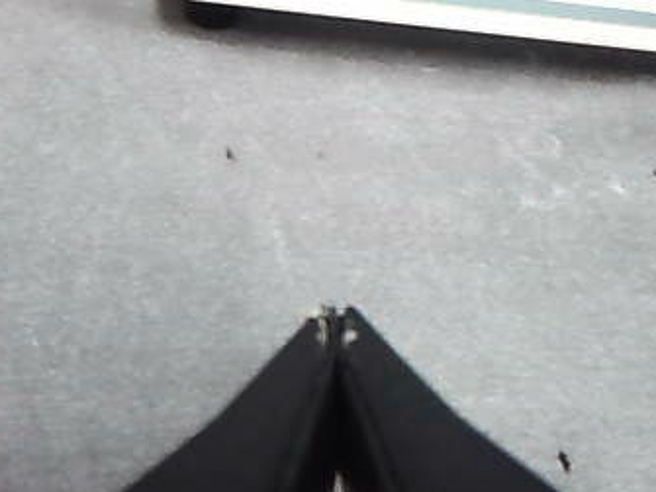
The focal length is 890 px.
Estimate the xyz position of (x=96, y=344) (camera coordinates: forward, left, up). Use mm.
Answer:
(209, 53, -22)

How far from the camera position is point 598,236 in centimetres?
26.8

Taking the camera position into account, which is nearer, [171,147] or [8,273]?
[8,273]

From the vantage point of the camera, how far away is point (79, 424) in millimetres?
196

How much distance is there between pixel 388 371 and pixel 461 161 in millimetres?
176

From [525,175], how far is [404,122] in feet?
0.137

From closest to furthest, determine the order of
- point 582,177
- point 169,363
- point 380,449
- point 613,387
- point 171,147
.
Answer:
point 380,449
point 169,363
point 613,387
point 171,147
point 582,177

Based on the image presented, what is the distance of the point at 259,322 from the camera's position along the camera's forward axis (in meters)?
0.222

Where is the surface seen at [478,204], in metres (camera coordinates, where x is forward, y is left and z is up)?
(0.266, -0.045, 0.012)

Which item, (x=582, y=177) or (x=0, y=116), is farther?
(x=582, y=177)

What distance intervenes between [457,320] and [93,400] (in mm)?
94

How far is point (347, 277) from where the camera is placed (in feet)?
0.779

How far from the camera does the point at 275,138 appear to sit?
0.872 feet

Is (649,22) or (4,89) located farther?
(649,22)

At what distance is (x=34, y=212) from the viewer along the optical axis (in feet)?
0.755

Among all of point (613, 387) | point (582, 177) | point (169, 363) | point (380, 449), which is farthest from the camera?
point (582, 177)

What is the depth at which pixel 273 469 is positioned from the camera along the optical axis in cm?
8.7

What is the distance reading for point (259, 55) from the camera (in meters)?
0.290

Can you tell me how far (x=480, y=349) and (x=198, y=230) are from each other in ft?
0.262

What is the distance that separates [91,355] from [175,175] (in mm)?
61

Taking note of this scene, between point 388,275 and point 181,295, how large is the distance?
0.183 ft

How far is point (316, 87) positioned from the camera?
285 mm

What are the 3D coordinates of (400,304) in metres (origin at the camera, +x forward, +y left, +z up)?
(0.235, -0.019, -0.015)
